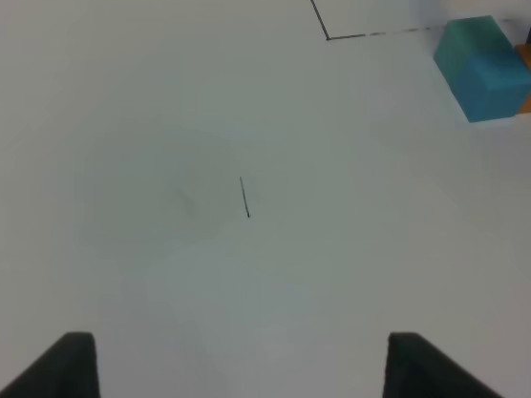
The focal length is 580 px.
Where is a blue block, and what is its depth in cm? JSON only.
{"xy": [491, 88], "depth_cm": 41.7}
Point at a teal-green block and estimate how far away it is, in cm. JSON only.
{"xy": [470, 35], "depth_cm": 44.5}
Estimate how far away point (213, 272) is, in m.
0.37
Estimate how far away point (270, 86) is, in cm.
46.2
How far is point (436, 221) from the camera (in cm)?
39.5
